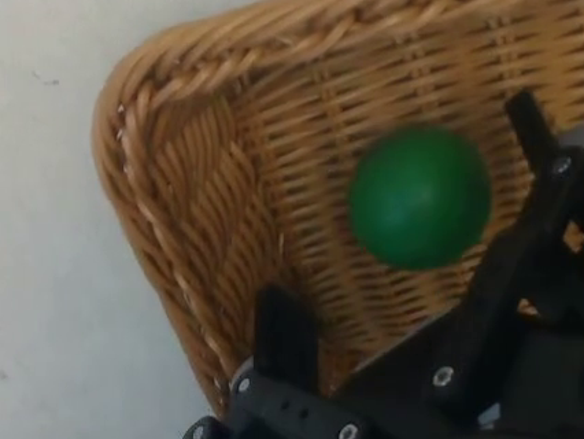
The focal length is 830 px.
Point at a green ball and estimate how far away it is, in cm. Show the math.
Pixel: (418, 195)
Endpoints: (419, 124), (419, 269)
Span in the image = 269 - 124 = 145 px
Real span ≈ 4.3 cm
Distance from the camera = focal length × real span / span in the image = 830 × 4.3 / 145 = 24.6 cm
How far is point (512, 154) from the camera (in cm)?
27.6
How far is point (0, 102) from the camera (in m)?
0.277
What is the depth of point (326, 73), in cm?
25.7
